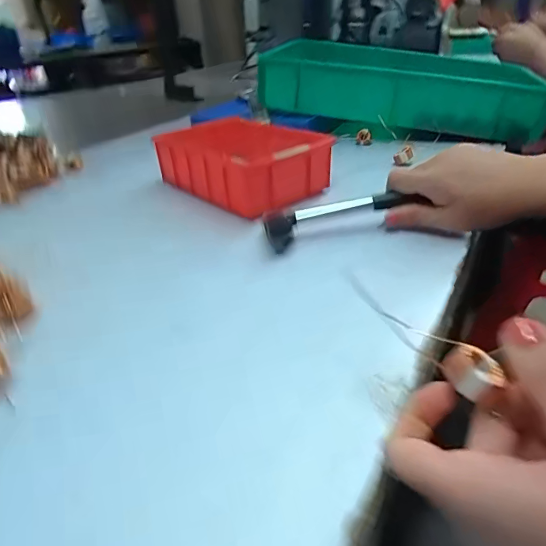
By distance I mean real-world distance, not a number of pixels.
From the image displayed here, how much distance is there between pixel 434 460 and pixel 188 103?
1.140 meters

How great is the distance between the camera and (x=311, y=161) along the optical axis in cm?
43.6

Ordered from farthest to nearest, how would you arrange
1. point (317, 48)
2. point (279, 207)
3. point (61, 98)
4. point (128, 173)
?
1. point (61, 98)
2. point (317, 48)
3. point (128, 173)
4. point (279, 207)

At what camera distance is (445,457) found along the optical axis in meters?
0.160

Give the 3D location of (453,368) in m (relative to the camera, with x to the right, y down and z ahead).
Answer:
(0.081, 0.043, 0.186)

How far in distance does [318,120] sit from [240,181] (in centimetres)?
34.0

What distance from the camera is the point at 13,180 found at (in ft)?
1.742

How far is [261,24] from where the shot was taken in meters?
1.445

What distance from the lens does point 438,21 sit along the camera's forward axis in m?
0.928

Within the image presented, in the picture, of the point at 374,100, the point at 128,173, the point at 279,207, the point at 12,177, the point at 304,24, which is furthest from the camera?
the point at 304,24

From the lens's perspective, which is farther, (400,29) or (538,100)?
(400,29)

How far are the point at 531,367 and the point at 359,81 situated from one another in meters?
0.654

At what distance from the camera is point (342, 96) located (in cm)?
69.1

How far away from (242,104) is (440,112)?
34.0cm

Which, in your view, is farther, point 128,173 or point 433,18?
point 433,18

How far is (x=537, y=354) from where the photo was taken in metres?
0.151

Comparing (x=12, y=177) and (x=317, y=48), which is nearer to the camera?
(x=12, y=177)

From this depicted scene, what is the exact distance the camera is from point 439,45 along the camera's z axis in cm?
90.5

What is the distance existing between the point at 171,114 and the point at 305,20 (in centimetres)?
97.8

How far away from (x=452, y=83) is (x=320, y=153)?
1.047ft

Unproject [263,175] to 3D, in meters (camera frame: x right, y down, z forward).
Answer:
(-0.009, -0.096, 0.407)

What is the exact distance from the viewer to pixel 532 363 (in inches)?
5.86

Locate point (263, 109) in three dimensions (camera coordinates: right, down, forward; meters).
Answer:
(-0.015, -0.258, 0.649)
